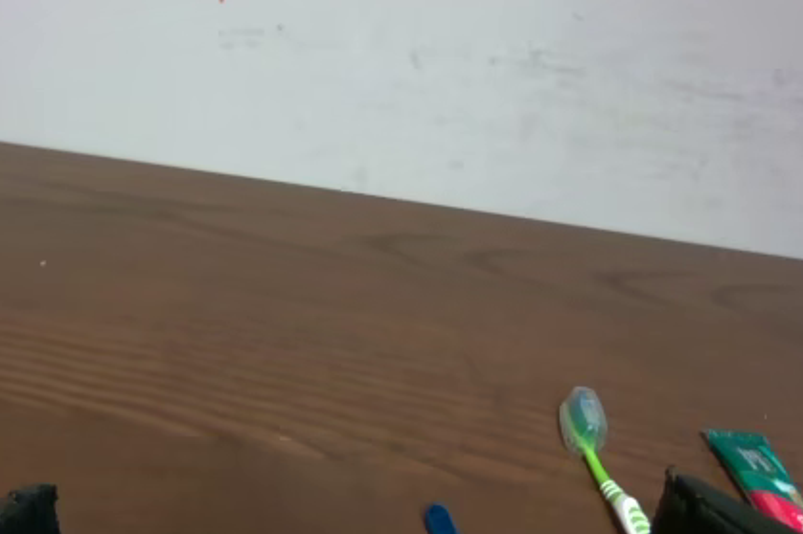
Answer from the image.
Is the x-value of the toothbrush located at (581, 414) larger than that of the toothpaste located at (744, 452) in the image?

No.

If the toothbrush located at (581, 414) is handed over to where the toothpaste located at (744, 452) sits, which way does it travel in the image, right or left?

Right.

